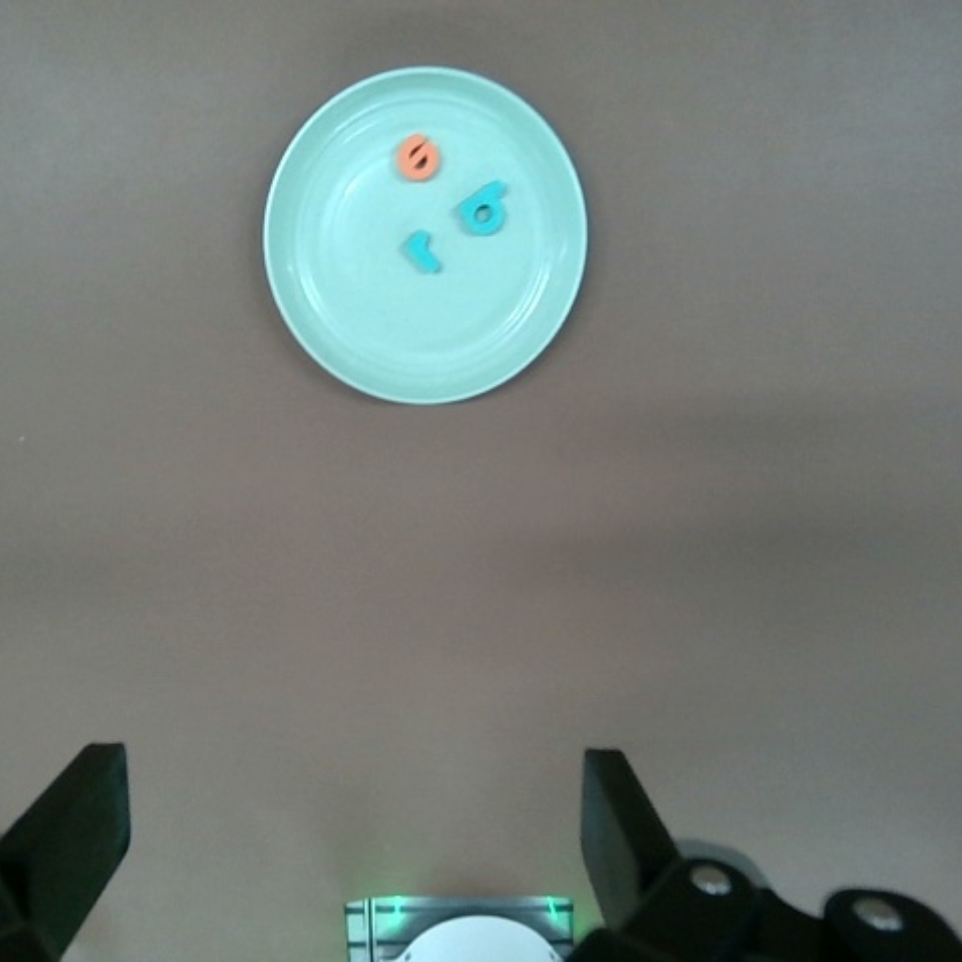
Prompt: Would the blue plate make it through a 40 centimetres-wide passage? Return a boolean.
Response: True

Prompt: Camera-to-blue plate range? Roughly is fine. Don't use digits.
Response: Fifty-one centimetres.

